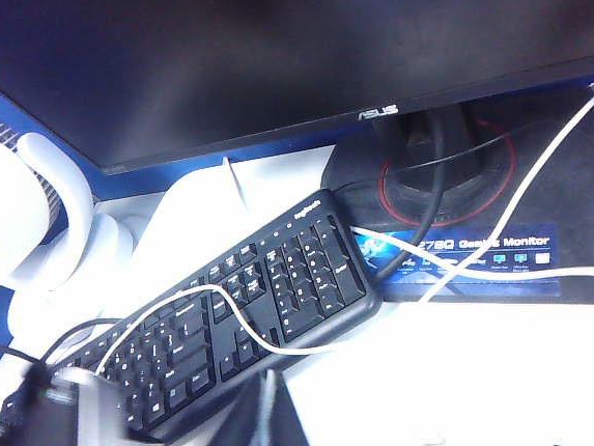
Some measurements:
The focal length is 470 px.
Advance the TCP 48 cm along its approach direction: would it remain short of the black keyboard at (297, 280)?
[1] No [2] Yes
1

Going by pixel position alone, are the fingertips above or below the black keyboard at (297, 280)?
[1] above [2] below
2

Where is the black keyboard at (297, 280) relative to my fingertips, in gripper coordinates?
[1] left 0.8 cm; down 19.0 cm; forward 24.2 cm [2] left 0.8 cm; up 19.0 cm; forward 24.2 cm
1

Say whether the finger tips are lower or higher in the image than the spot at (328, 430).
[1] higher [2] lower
1

